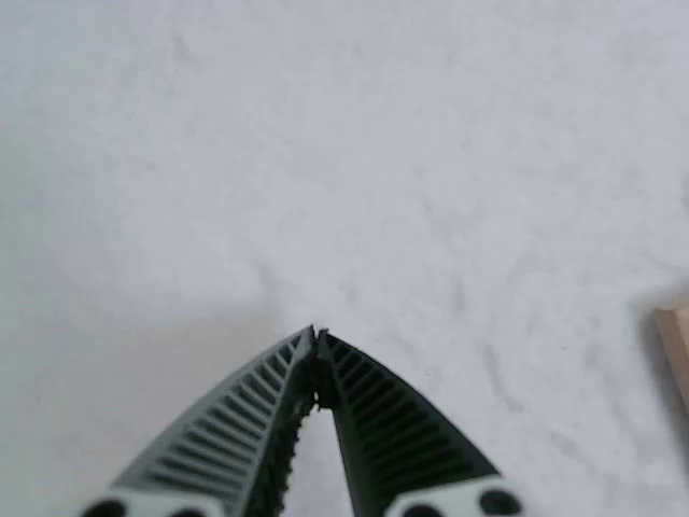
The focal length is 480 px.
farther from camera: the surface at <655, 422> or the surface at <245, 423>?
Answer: The surface at <655, 422> is further away.
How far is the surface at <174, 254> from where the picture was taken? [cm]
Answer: 13.5 cm, roughly.
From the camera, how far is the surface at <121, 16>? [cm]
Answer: It's about 13.5 cm away.
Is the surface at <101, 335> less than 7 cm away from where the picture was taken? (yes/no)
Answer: No.
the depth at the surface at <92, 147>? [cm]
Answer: Depth: 13.5 cm.
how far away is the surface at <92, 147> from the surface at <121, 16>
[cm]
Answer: Around 3.7 cm.
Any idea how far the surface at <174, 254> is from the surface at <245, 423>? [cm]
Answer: Estimated: 6.2 cm.
